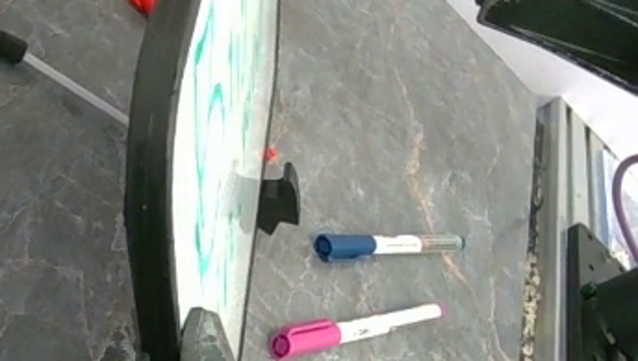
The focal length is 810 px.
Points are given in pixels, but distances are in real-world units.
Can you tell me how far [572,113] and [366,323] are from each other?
1.654 feet

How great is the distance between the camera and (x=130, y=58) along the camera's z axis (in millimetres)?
396

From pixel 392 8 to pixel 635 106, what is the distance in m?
0.306

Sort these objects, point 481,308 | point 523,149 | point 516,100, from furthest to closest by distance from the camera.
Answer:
point 516,100 > point 523,149 > point 481,308

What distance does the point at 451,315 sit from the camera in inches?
19.16

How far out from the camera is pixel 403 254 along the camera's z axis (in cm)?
48.2

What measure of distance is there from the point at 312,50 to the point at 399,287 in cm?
17.0

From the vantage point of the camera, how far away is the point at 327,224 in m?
0.444

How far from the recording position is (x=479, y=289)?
20.83 inches

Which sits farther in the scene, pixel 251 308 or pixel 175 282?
pixel 251 308

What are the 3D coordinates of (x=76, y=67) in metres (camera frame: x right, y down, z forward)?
(-0.113, -0.053, 0.365)

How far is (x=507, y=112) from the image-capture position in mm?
730

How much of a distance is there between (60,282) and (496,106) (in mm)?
500

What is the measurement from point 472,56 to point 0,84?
1.650 ft

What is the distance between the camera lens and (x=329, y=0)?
59.8cm

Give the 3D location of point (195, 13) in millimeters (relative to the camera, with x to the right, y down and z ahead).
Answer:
(-19, -25, 122)

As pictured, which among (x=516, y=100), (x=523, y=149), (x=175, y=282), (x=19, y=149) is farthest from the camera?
(x=516, y=100)

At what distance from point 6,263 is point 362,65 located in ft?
1.150

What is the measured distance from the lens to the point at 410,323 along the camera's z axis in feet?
1.463

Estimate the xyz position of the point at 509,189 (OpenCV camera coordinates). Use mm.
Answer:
(141, 8, 646)

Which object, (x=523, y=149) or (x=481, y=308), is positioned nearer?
(x=481, y=308)

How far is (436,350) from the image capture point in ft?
1.497
